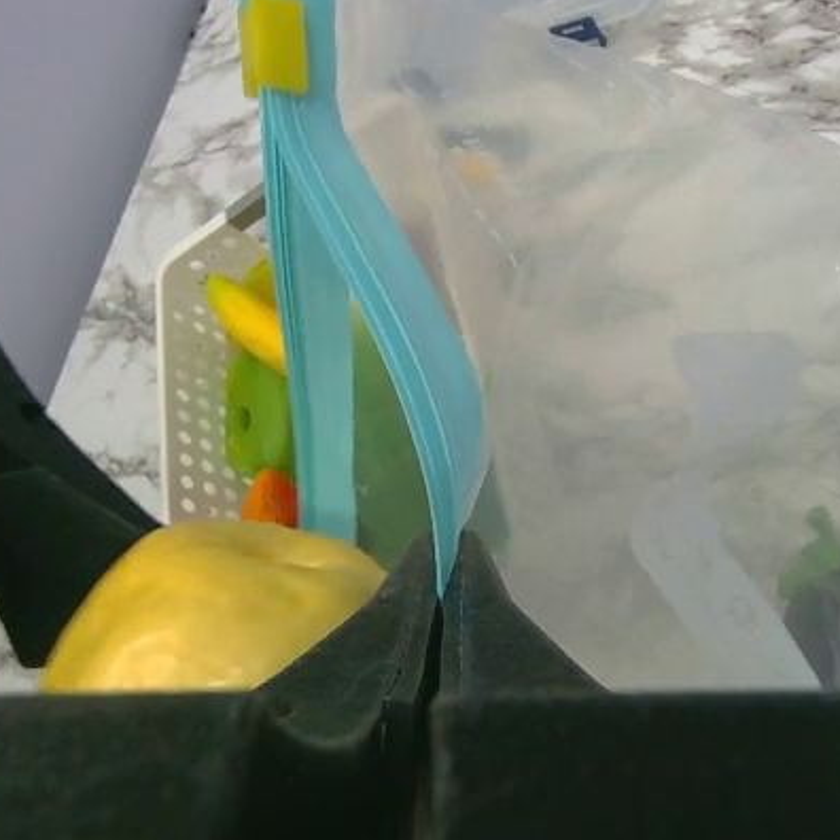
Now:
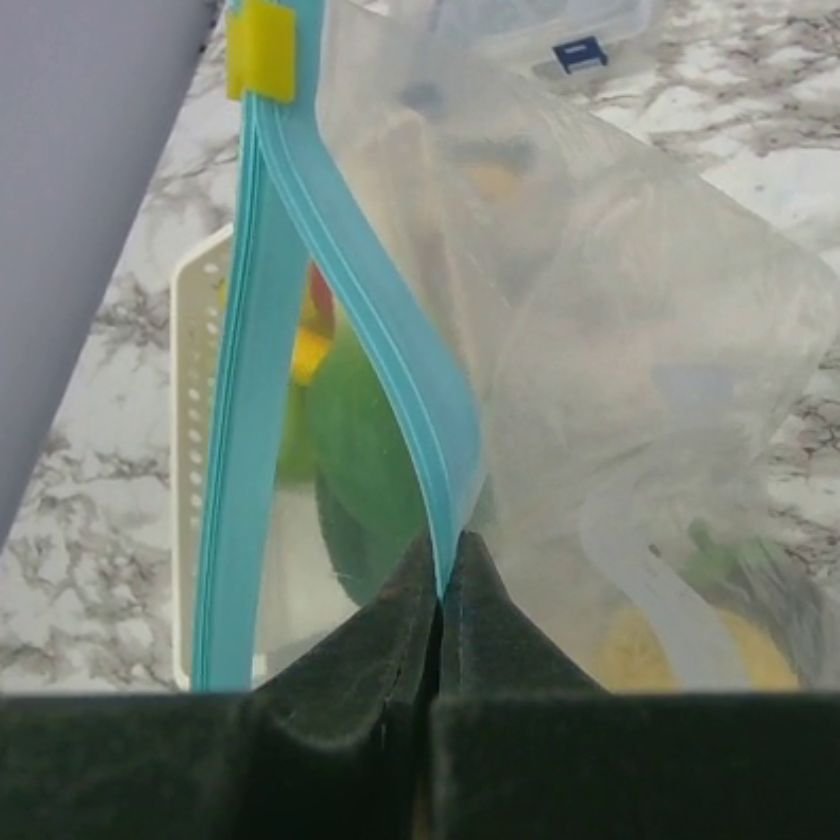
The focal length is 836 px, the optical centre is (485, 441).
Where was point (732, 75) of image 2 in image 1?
[737, 56]
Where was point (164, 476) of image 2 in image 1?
[154, 475]
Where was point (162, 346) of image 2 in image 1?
[151, 342]
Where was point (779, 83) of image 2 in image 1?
[786, 64]
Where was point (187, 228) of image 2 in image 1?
[177, 219]
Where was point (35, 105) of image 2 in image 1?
[19, 93]
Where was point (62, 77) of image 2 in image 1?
[48, 65]
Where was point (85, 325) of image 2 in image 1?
[75, 320]
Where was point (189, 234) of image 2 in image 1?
[179, 226]
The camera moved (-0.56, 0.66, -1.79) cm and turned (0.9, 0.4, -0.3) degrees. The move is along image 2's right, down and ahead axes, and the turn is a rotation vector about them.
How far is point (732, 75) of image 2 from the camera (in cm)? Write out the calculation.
In image 1: (737, 56)
Lens distortion: small
Without the rotation = (737, 56) rotated by (-0.9, -0.4, 0.3) degrees = (731, 74)
Disparity in x = 731 − 732 = -1 px, too small to triangulate
Estimated depth ≈ 47.8 cm
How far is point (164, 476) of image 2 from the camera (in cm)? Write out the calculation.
In image 1: (154, 475)
Lens distortion: small
Without the rotation = (154, 475) rotated by (-0.9, -0.4, 0.3) degrees = (147, 487)
Disparity in x = 147 − 164 = -17 px
Pixels from centre = 147 − 485 = -338 px
Depth = (focal length × move right − pixels from centre × move ahead) ÷ disparity = (836 × (-0.56) − (-338) × (-1.79)) ÷ (-17) = (-468.16 − 605.02) ÷ (-17) = -1073.18 ÷ (-17) = 63.1 cm
